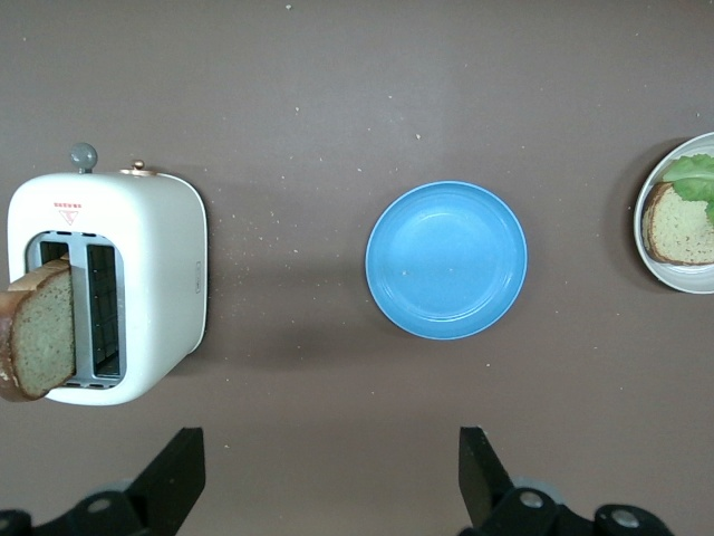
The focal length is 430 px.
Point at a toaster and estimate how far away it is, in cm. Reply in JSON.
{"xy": [129, 229], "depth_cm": 38.4}
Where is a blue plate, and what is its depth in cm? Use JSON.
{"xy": [447, 256], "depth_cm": 54.7}
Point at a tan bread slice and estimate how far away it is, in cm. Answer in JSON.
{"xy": [36, 306], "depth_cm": 35.1}
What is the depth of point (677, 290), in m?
0.57
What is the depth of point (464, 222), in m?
0.54
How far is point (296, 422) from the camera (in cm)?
59.9
